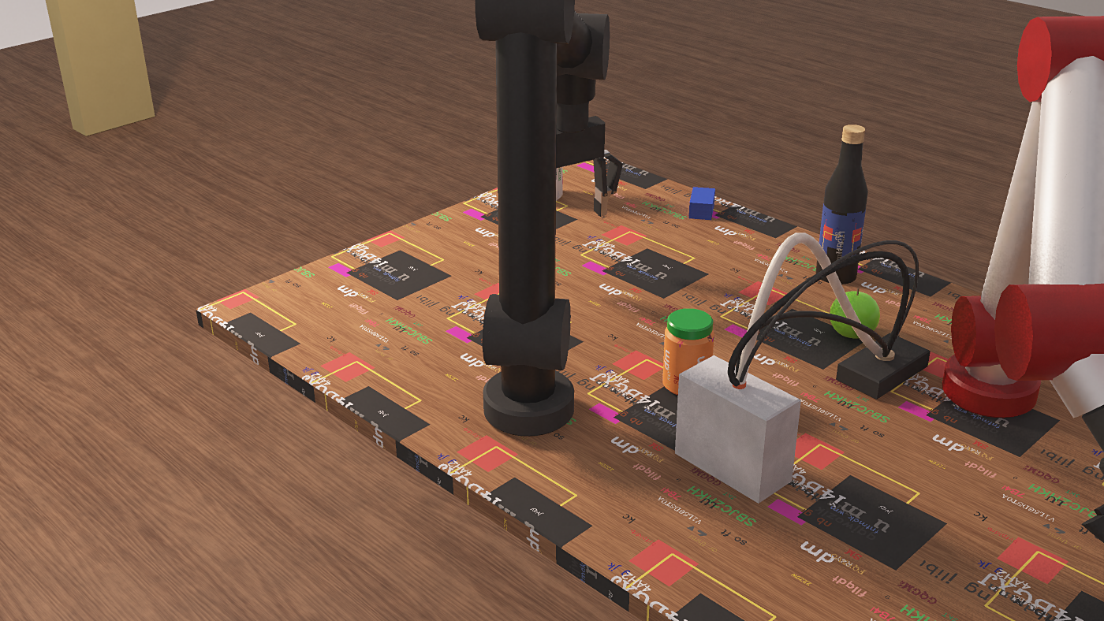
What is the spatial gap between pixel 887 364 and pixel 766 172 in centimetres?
270.3

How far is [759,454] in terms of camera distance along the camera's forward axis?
51.96 inches

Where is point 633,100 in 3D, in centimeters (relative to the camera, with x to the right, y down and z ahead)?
(32.1, -82.7, 479.9)

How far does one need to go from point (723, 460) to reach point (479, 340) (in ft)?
1.42

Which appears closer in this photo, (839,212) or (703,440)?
(703,440)

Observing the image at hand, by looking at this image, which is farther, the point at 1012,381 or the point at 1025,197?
the point at 1012,381

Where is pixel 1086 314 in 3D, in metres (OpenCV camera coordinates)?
(0.462, 0.004, 1.054)

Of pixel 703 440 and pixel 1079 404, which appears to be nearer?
pixel 1079 404

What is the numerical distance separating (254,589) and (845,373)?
137.1 cm

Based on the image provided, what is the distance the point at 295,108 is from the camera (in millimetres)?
4747

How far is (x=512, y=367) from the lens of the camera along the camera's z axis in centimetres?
144.5

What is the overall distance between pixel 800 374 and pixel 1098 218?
51.7 centimetres

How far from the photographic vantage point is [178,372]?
3098mm

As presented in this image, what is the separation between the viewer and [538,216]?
4.455 feet

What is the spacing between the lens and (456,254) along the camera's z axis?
1880 mm

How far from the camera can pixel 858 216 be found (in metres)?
1.74

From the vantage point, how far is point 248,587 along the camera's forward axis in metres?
2.41

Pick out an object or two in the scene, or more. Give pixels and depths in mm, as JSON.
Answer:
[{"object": "jar", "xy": [686, 343], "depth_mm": 1493}, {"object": "bottle", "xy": [844, 205], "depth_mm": 1727}]
